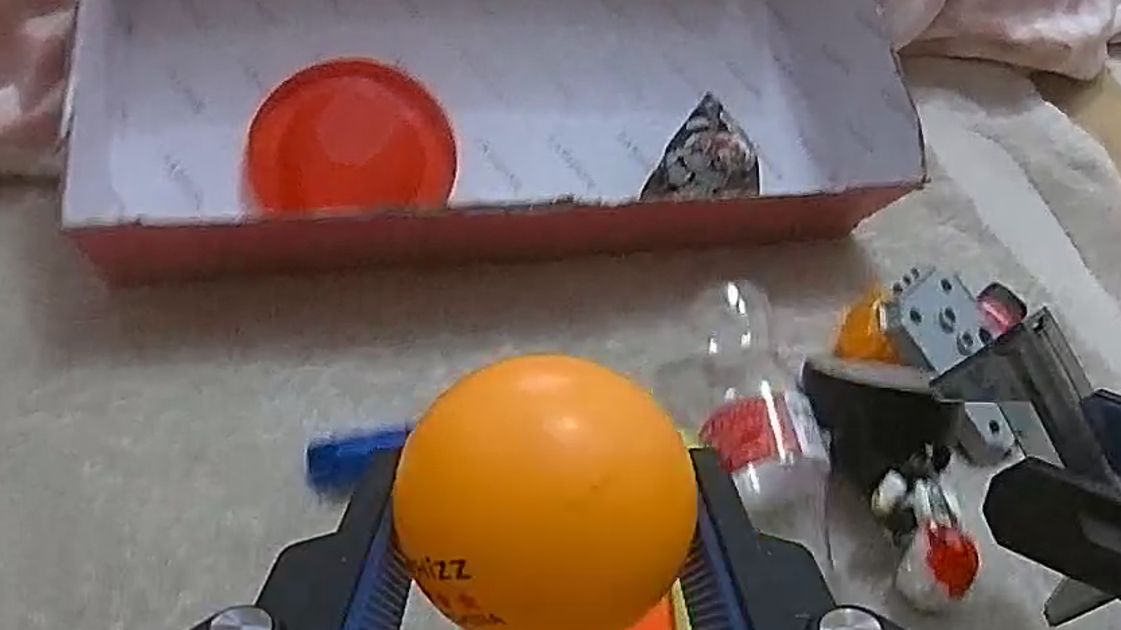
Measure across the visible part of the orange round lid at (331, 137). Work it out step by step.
Physical size ≈ 7.0 cm
Endpoints: (245, 142), (453, 130)
Apparent size = √((453 − 245)² + (142 − 130)²) = 208 px
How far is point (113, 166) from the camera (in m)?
0.25
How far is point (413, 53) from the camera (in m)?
0.29
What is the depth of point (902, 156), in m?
0.28
